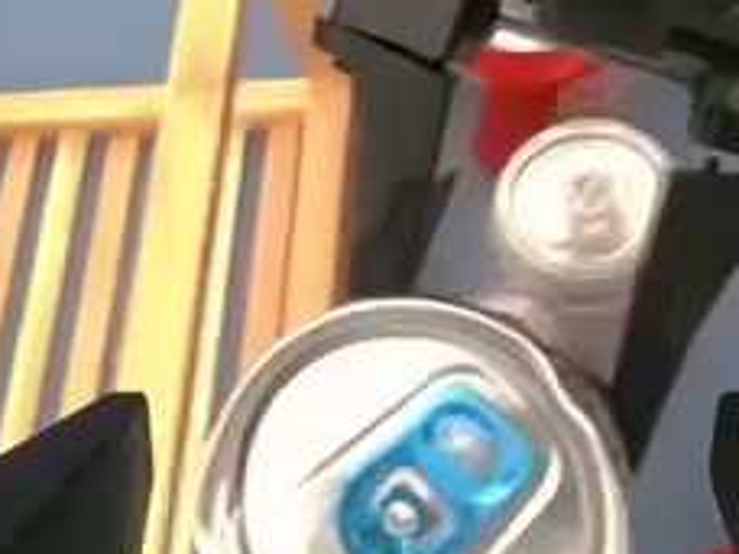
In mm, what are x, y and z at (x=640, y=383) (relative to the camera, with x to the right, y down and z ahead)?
(57, 23, 225)

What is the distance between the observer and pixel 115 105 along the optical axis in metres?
0.499

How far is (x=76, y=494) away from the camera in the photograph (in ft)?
0.272

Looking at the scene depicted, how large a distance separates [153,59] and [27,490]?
48.9 centimetres

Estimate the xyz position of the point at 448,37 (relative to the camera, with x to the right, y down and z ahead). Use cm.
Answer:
(1.6, -4.9, 21.2)

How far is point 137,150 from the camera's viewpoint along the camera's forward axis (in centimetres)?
50.8

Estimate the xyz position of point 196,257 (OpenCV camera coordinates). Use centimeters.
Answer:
(-4.8, -0.5, 28.9)

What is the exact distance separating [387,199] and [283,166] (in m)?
0.268

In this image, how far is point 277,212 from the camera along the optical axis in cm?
48.5

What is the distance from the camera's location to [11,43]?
562 mm

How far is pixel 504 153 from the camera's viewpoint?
42.9 cm

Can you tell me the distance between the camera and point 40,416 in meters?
0.466

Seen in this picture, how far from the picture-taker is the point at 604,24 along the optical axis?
0.207 meters

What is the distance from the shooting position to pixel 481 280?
1.523 feet
